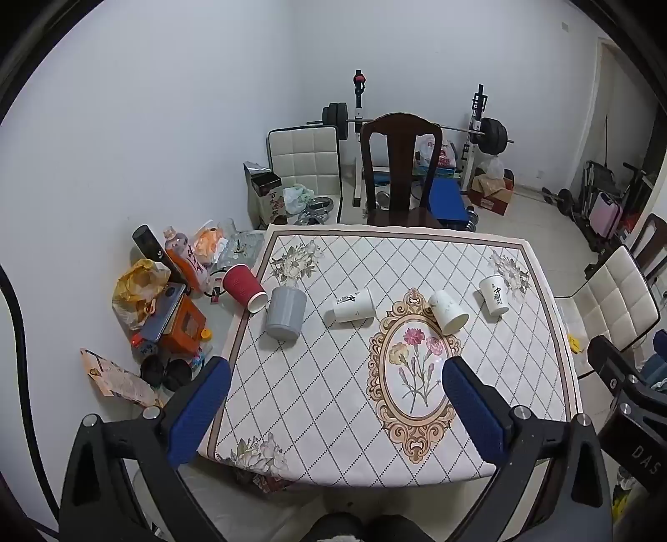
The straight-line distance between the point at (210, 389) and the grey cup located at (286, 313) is 0.445 m.
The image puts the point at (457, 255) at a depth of 0.701 m.
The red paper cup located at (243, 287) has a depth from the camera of 0.595 m.
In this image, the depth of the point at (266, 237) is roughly 0.799 m.
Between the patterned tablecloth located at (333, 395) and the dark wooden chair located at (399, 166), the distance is 1.143 m.
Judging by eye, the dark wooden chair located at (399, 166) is 1.197 m from the camera.
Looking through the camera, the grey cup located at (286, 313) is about 0.535 m away.
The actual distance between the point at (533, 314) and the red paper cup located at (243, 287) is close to 0.781 m.
